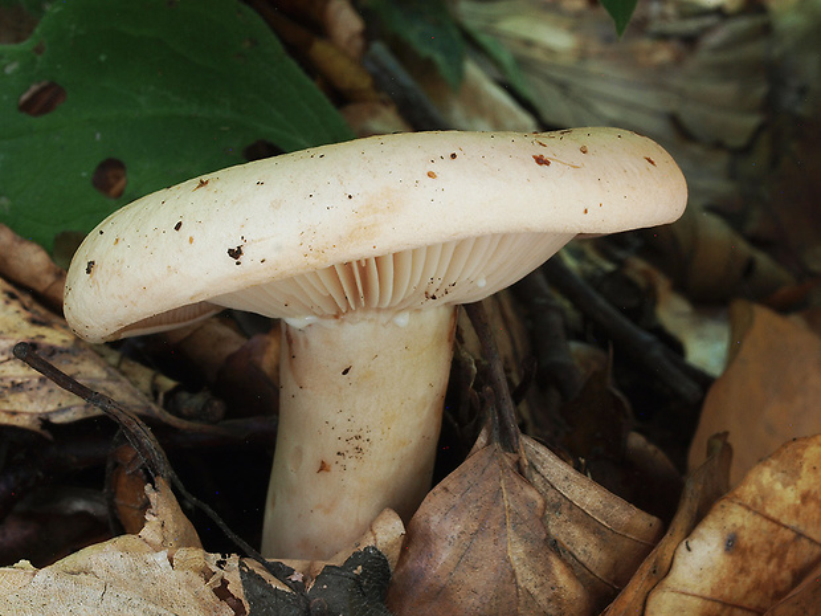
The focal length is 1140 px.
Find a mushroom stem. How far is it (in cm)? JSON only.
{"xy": [355, 425], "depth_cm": 14.6}
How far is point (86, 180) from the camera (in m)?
0.166
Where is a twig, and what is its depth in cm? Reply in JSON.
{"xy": [138, 443], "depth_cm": 14.3}
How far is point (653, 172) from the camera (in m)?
0.126
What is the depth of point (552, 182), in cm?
11.8
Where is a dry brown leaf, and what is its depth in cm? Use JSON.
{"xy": [591, 525], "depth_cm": 14.1}
